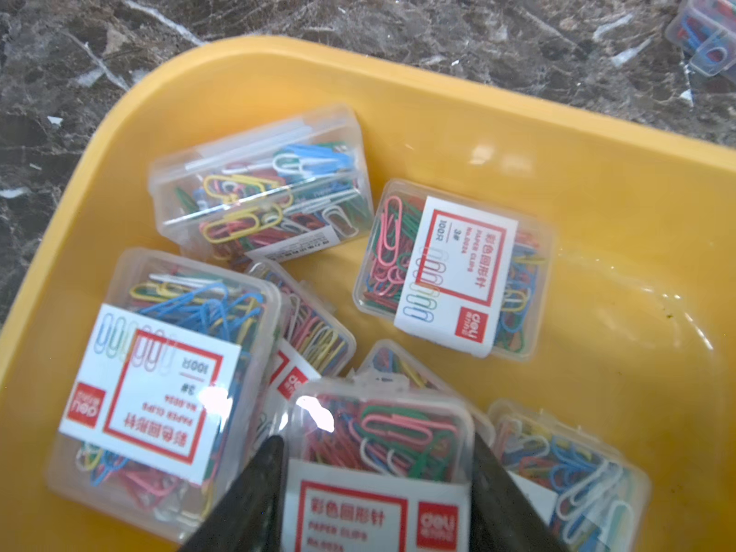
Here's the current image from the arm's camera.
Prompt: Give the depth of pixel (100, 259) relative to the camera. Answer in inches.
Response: 3.6 in or so.

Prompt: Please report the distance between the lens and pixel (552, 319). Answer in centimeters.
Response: Estimated at 13.3 cm.

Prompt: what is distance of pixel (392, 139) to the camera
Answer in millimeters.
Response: The camera is 106 mm from pixel (392, 139).

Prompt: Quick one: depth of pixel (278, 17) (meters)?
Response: Pixel (278, 17) sits about 0.168 m away.

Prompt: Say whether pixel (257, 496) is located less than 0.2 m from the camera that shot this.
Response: yes

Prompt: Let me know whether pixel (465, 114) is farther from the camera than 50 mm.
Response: yes

